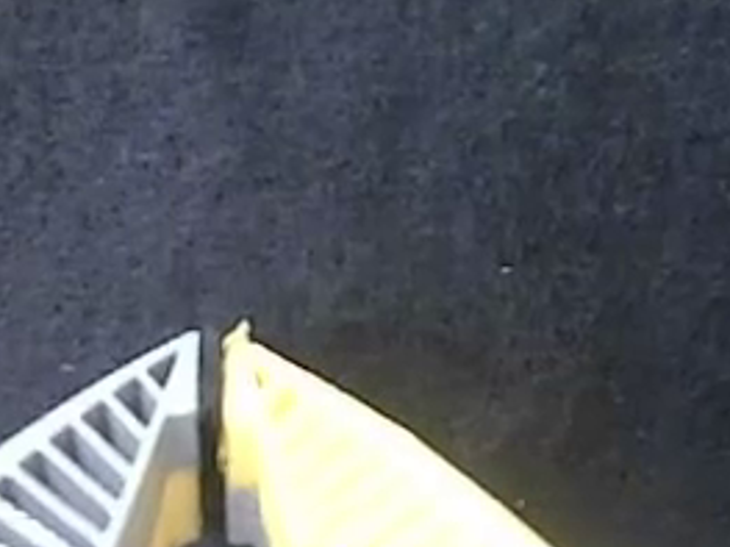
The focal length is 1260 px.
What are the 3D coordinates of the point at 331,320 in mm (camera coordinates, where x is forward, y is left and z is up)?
(140, 4, -5)

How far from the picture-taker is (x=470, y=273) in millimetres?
139

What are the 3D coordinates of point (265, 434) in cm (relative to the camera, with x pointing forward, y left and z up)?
(11.3, 0.9, -1.4)

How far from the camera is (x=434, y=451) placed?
13.9cm

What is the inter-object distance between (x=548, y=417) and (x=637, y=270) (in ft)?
0.060

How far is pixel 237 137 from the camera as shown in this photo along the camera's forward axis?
0.461 feet

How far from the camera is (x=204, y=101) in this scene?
0.462 ft

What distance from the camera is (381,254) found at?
5.50 inches

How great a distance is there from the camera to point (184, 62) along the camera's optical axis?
0.141m

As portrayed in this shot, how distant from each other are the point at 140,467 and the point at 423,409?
40 mm

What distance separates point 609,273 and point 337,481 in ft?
0.150

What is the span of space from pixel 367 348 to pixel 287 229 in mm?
16

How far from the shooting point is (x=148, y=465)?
0.110 metres

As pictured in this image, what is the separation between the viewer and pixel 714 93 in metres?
0.137

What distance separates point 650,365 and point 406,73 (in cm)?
4.1

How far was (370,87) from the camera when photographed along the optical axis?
0.458 ft

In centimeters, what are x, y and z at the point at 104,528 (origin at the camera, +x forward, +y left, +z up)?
(10.5, 2.2, -2.1)
